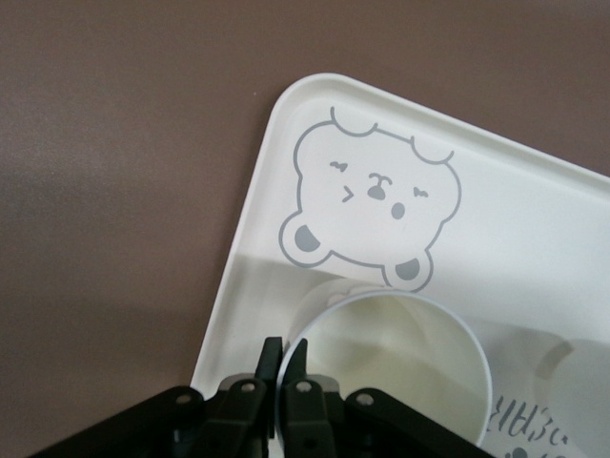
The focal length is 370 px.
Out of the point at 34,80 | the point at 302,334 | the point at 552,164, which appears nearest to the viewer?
the point at 302,334

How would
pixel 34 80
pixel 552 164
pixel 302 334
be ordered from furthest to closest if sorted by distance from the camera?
pixel 552 164
pixel 34 80
pixel 302 334

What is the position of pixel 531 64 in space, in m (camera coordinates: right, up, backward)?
(0.140, 0.106, -0.229)

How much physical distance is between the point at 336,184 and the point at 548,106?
0.15 m

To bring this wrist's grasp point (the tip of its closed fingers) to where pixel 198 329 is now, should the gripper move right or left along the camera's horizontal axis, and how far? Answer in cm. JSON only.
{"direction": "left", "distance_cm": 4.9}

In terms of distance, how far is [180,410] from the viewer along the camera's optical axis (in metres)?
0.10

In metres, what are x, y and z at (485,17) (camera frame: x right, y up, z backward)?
(0.108, 0.131, -0.223)

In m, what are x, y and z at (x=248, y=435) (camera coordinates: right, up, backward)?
(-0.015, -0.051, -0.093)

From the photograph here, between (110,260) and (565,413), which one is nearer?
(110,260)

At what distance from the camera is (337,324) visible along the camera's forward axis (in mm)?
208

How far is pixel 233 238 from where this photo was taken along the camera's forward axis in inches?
7.46

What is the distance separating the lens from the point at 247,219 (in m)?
0.20

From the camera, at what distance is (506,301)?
0.23 m

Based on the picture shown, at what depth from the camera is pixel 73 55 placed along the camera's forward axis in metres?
0.18

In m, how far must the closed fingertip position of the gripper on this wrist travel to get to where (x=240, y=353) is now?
0.04

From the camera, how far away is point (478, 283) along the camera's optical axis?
0.736 feet

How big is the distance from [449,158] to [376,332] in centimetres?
11.1

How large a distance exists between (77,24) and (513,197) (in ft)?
0.86

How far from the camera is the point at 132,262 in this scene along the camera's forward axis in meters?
0.19

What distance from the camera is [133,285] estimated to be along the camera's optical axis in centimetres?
19.3

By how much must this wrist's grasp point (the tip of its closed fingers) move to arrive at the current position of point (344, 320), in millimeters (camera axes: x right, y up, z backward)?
(31, 13, -44)

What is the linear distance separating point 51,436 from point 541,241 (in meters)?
0.30

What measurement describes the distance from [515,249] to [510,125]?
0.08 metres

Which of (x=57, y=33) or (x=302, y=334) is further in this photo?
(x=57, y=33)

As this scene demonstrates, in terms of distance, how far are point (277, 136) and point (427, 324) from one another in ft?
0.40

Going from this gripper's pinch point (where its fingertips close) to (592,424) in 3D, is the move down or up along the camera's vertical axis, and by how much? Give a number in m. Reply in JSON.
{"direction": "down", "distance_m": 0.063}

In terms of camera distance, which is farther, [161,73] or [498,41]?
[498,41]
